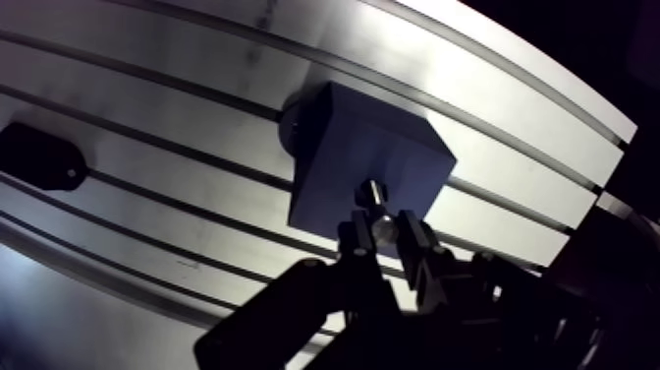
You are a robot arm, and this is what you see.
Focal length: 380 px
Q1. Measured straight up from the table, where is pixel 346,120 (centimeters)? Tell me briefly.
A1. Its height is 7.0cm.

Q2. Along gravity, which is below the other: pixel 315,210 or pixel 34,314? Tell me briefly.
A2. Pixel 34,314 is lower.

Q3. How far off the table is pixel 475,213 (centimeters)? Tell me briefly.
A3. It's 0.0cm up.

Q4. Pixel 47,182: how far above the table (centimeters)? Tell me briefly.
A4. It's 2.2cm up.

